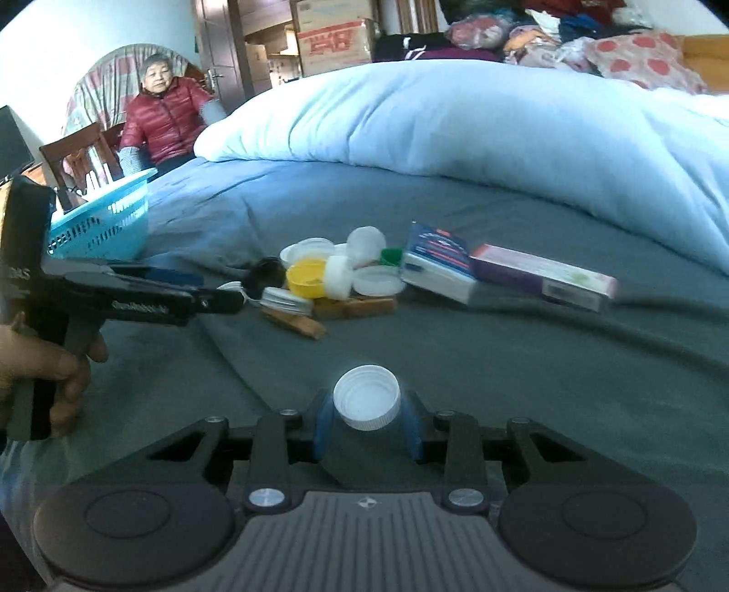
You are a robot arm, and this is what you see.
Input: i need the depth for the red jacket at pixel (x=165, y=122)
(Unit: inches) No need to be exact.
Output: Looks like 53 inches.
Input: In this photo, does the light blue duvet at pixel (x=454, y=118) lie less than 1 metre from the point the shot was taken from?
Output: Yep.
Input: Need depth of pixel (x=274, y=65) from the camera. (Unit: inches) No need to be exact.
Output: Maybe 163 inches.
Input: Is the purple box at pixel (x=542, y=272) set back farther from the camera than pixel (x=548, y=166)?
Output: Nope.
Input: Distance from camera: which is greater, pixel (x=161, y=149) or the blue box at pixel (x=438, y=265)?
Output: Farther: pixel (x=161, y=149)
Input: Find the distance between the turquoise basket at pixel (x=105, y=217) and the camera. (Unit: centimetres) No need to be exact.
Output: The camera is 30 centimetres from the turquoise basket at pixel (x=105, y=217).
